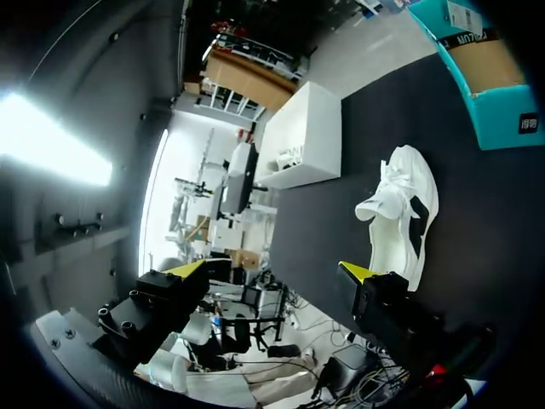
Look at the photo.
**Question:** Between the spot at <297, 300> and the spot at <262, 83>, which is at greater depth? Answer in a sentence.
**Answer:** Seen from the camera, of the spot at <297, 300> and the spot at <262, 83> the further one is the spot at <262, 83>.

**Question:** Can you tell how far the spot at <370, 90> is from the camera? Report lengths in meters. Answer in a sentence.
**Answer:** Seen from the camera, the spot at <370, 90> lies at a depth of 0.42 metres.

**Question:** How far is it from the spot at <185, 225> over to the spot at <262, 83>? Report lengths in meters. Answer in a sentence.
**Answer:** The distance from the spot at <185, 225> to the spot at <262, 83> is 2.87 metres.

